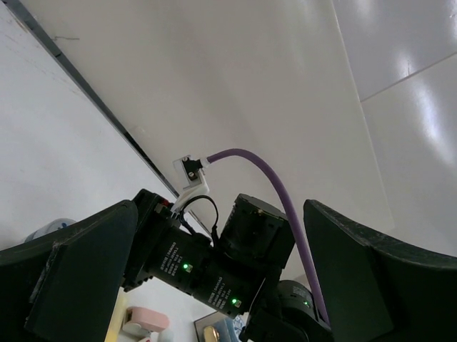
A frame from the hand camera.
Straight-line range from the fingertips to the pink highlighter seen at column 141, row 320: 32.7 cm.
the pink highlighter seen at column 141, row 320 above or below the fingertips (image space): Below.
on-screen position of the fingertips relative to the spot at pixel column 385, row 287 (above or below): Above.
